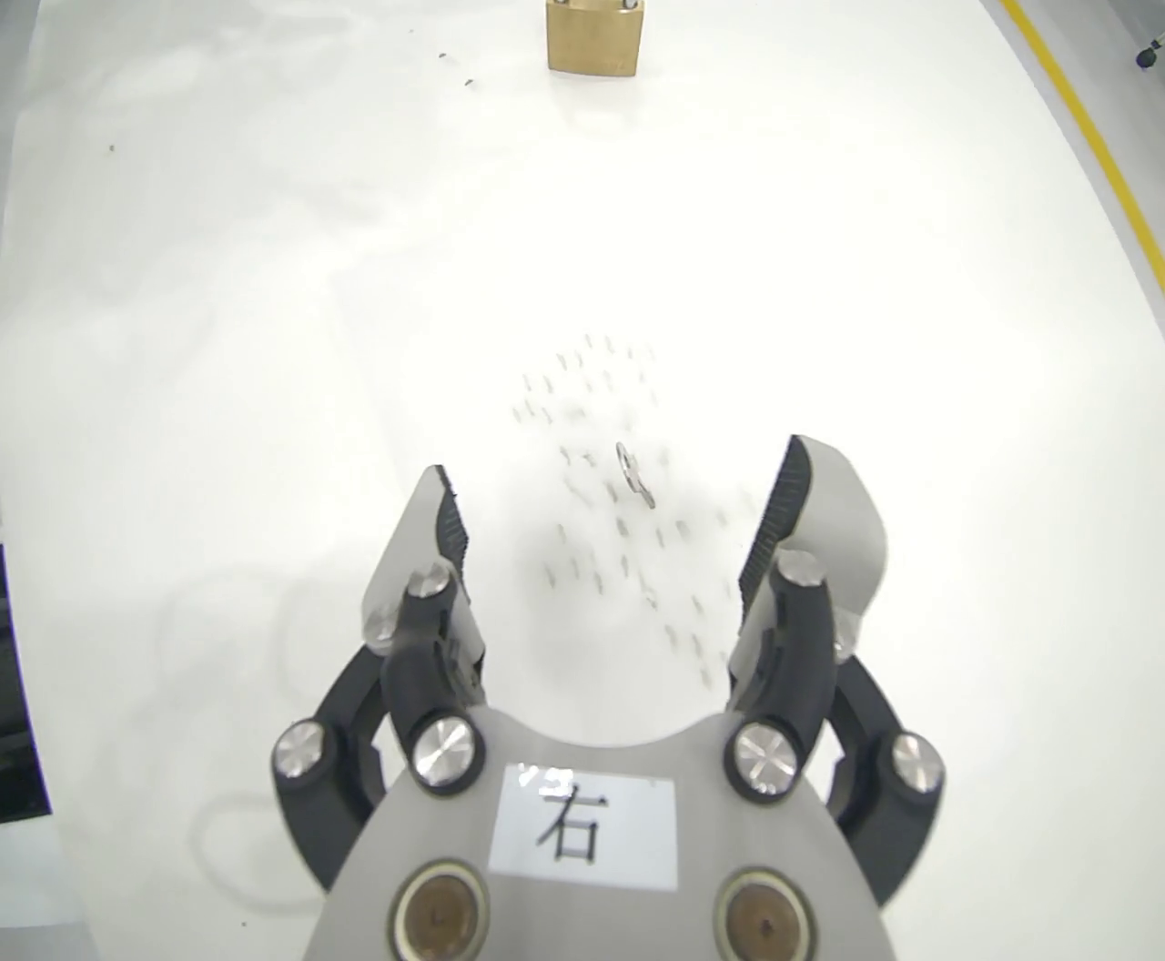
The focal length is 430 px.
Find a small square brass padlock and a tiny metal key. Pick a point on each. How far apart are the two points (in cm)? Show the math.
Small square brass padlock: at (594, 39), depth ~ 19.3 cm
Tiny metal key: at (636, 474), depth ~ 17.7 cm
Offset in the image plane ~ 20.8 cm
Depth offset = 19.3 - 17.7 = 1.6 cm
Total distance = sqrt(offset in the image plane**2 + depth offset**2) = sqrt(20.8**2 + 1.6**2) = 20.9 cm
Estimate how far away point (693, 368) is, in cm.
18.5
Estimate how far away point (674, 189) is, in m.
0.20
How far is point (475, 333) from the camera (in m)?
0.19
